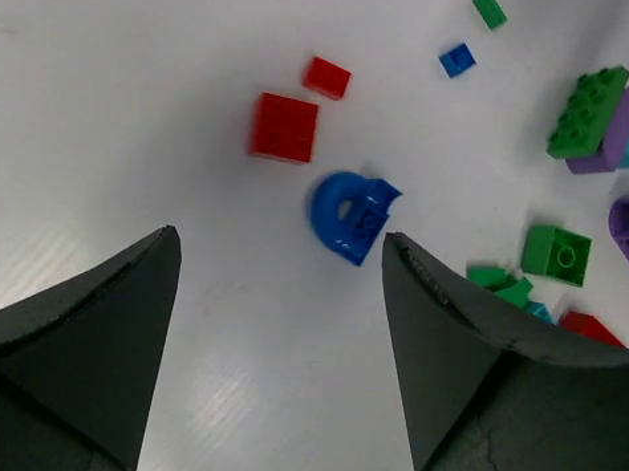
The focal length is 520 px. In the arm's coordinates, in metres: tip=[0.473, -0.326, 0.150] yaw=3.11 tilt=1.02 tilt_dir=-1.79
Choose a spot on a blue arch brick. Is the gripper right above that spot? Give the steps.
Blue arch brick: pixel (353, 216)
Where the gripper would land: (218, 237)
Error right in the picture ≈ 0.072 m
Error up in the picture ≈ 0.012 m
Picture right, in the arm's axes = (cos(yaw), sin(yaw)) = (cos(3.11), sin(3.11)) = (-1.000, 0.032)
Picture up, in the arm's axes = (-sin(yaw), cos(yaw)) = (-0.032, -1.000)
Move = error right × picture right + error up × picture up = 0.072 × (-1.000, 0.032) + 0.012 × (-0.032, -1.000) = (-0.072, -0.010) m
New position = tip + move = (0.473, -0.326) + (-0.072, -0.010) = (0.401, -0.336) m
Distance to move = √((-0.072)² + (-0.010)²) = 0.073 m
Lined up (within 0.02 m)? 0.073 ≥ 0.02, so no
